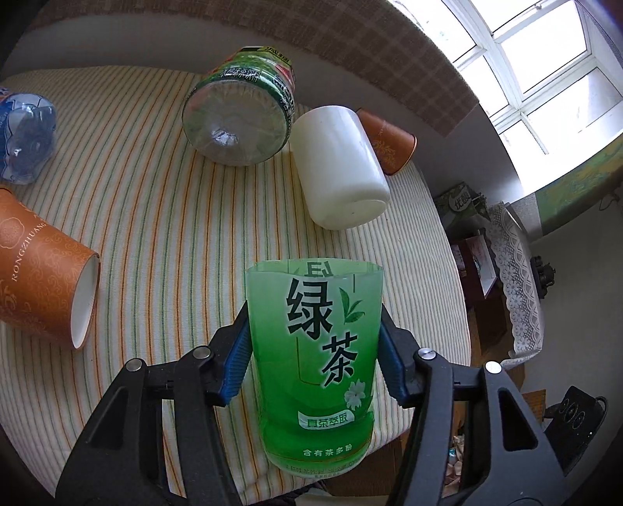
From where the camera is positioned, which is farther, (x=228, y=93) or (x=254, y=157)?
(x=254, y=157)

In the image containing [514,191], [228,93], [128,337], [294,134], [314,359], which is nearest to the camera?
[314,359]

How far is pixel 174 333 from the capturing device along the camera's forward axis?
4.71 inches

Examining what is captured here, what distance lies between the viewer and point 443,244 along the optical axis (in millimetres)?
355

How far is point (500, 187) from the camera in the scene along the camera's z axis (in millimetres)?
699

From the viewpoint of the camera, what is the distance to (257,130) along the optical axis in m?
0.152

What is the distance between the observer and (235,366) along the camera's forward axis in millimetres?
77

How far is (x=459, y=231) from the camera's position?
2.350ft

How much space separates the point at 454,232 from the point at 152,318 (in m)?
0.855

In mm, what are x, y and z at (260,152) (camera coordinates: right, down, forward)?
(-40, -72, 171)

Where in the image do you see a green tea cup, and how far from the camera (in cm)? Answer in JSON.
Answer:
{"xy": [315, 362], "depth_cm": 7.9}

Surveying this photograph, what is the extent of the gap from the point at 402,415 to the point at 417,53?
47.0 cm

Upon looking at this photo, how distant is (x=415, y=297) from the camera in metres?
0.260

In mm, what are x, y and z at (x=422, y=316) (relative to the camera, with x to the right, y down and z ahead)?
(131, 83, 255)

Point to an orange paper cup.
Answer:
(42, 269)

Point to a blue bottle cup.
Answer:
[25,140]

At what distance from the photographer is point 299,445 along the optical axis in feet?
0.250

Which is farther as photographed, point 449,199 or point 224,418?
point 449,199

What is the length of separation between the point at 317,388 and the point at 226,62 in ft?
0.682

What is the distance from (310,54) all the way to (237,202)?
9.54 inches
